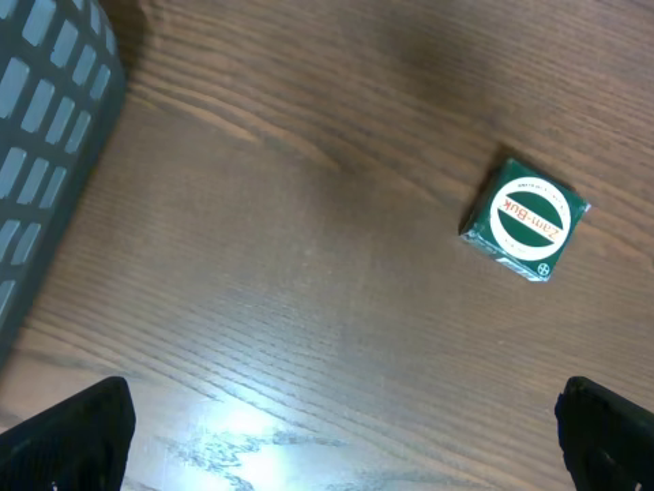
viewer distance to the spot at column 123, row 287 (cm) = 31.1
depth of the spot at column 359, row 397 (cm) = 30.8
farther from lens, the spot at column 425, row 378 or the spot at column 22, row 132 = spot at column 425, row 378
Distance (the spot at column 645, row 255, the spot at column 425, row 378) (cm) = 18.8
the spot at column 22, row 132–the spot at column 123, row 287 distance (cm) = 12.6
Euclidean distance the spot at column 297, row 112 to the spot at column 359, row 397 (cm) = 20.8
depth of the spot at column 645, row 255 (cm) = 31.8
